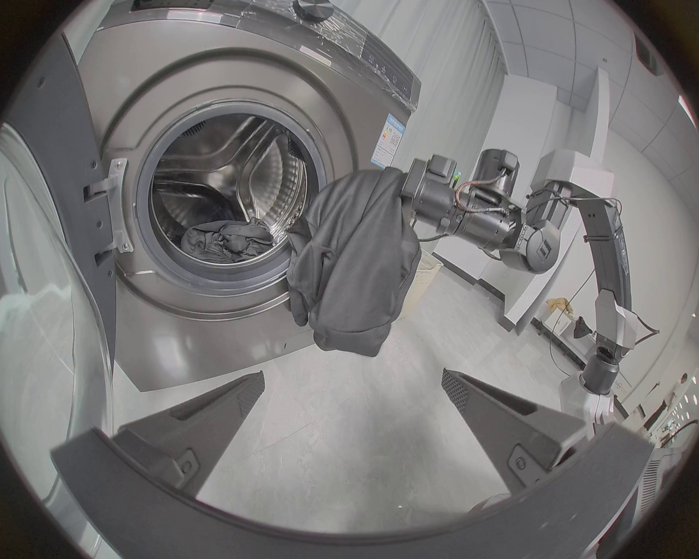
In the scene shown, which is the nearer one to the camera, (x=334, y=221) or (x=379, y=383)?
(x=334, y=221)

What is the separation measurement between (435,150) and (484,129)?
3.848 feet

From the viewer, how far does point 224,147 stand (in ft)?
1.208

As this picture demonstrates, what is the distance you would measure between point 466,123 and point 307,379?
2341 mm

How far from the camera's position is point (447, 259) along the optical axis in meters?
2.363

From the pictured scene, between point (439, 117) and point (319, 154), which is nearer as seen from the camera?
point (319, 154)

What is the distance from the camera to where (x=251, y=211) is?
20.47 inches

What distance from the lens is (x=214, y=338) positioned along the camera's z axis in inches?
13.93

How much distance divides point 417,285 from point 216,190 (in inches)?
33.81

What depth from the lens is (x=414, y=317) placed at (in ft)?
3.444

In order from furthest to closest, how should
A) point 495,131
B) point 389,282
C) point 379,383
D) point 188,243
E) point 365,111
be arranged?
point 495,131 → point 379,383 → point 188,243 → point 365,111 → point 389,282

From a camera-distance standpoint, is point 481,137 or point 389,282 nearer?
point 389,282

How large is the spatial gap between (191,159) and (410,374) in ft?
3.259

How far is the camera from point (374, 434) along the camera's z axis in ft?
1.452

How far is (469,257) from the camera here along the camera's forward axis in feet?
7.091

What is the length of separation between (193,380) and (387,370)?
638 mm

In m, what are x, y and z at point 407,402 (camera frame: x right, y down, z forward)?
(0.205, 0.428, 0.564)

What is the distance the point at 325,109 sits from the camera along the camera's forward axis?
238mm

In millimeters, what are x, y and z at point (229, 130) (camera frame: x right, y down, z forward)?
(-300, -376, 352)

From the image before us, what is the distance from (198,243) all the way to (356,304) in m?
0.386

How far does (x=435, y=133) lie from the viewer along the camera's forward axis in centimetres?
115.7

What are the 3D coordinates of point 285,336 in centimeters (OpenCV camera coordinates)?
(-17.8, 16.5, 51.3)

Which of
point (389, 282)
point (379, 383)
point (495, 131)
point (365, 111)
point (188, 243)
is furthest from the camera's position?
point (495, 131)
